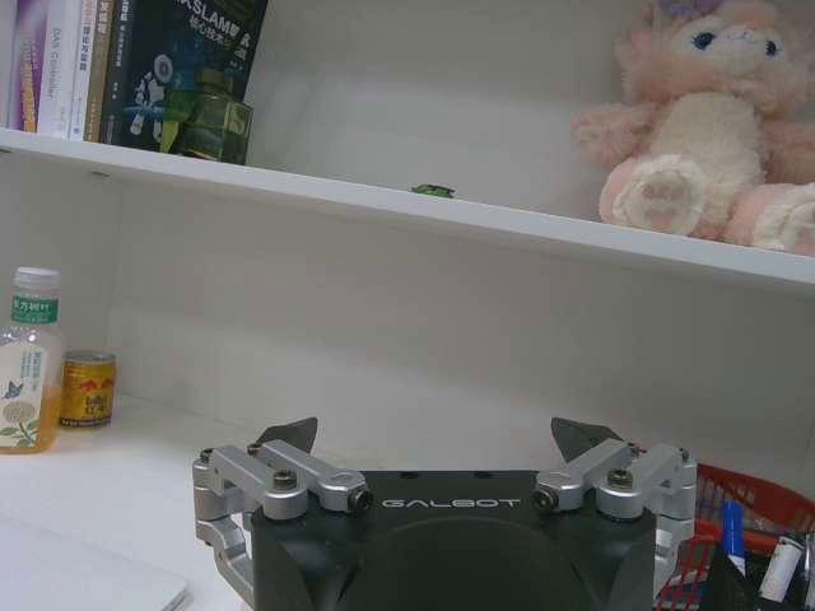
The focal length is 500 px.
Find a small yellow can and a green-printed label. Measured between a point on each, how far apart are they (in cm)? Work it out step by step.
Small yellow can: at (87, 388), depth ≈ 62.1 cm
Green-printed label: at (26, 364), depth ≈ 53.5 cm
Gap across the image ≈ 4.1 cm
Depth gap = 62.1 - 53.5 = 8.6 cm
Distance = sqrt(gap across the image^2 + depth gap^2) = sqrt(4.1^2 + 8.6^2) = 9.5 cm
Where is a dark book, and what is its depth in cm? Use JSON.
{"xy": [178, 63], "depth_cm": 58.6}
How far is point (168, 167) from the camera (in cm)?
46.4
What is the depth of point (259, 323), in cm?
72.0
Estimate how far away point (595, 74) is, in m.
0.592
